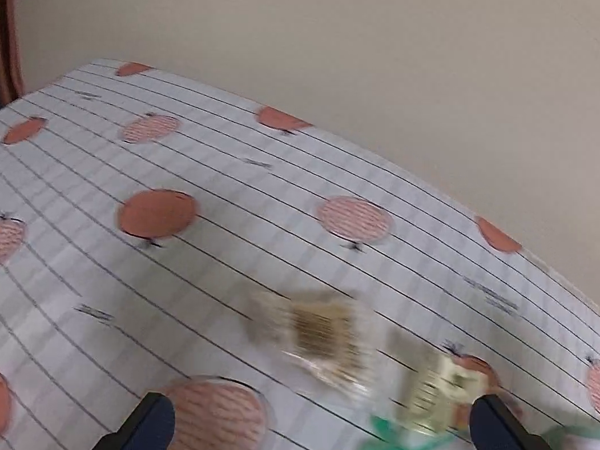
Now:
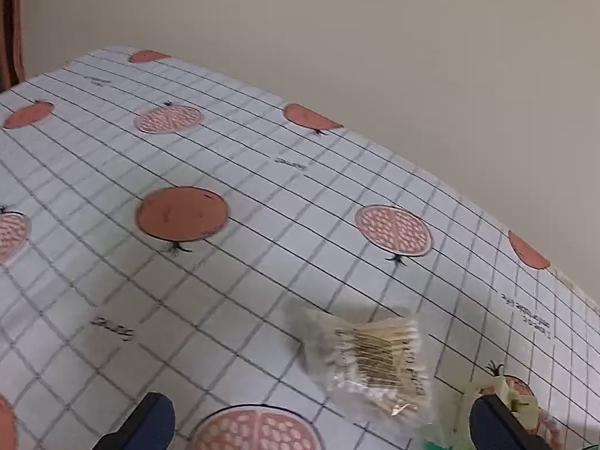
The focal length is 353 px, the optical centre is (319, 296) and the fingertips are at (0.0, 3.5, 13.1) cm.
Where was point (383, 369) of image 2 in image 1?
[321, 343]
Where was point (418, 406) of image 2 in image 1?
[357, 379]
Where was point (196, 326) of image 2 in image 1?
[164, 310]
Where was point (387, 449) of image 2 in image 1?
[330, 419]
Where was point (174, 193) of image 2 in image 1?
[150, 196]
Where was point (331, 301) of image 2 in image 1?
[286, 285]
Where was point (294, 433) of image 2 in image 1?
[244, 402]
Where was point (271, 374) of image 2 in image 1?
[225, 349]
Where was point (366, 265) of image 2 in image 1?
[322, 253]
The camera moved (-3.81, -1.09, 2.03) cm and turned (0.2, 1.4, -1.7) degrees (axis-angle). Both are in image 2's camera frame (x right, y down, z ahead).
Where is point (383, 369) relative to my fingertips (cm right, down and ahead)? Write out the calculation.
Same point in image 1: (321, 343)
Lens distortion: small
Without the rotation = (321, 343) rotated by (-0.2, -1.4, 1.7) degrees = (311, 344)
Shift in x = 311 - 383 = -72 px
Pixels from centre = 311 - 319 = -8 px
Depth = (focal length × move right - pixels from centre × move ahead) / shift = (353 × (-3.81) - (-8) × 2.03) / (-72) = (-1344.93 - (-16.24)) / (-72) = -1328.69 / (-72) = 18.5 cm
Right of the camera = (x - centre x) × depth / focal length = (383 - 319) × 18.5 / 353 = 3.4 cm
Down from the camera = (y - centre y) × depth / focal length = (369 - 296) × 18.5 / 353 = 3.8 cm
Offset = (right, down, depth) - fingertips = (3.4, 3.8, 18.5) - (0.0, 3.5, 13.1) = (3.4, 0.3, 5.4) cm
Between the fingers? no
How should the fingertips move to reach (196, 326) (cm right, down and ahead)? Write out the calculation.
Same point in image 1: (164, 310)
Lens distortion: too large to triangulate
Estimated depth ≈ 19.8 cm
Right of the camera ≈ -7.2 cm
Down from the camera ≈ 1.8 cm
Offset = (right, down, depth) - fingertips = (-7.2, 1.8, 19.8) - (0.0, 3.5, 13.1) = (-7.2, -1.7, 6.7) cm
Between the fingers? no
